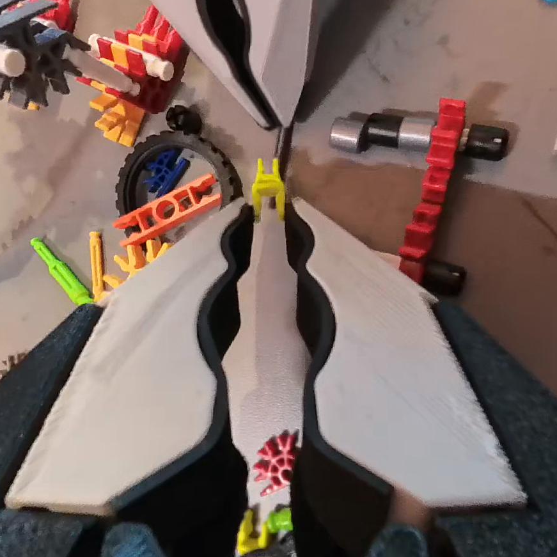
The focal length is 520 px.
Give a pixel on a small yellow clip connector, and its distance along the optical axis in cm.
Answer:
(268, 184), 14.7 cm

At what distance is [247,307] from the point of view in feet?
0.554

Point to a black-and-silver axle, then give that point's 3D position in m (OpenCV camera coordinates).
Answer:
(384, 132), at (0.030, -0.042, 0.145)

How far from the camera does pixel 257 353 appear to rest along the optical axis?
0.550 feet

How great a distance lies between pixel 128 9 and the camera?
7.38 inches

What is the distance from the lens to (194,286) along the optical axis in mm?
100
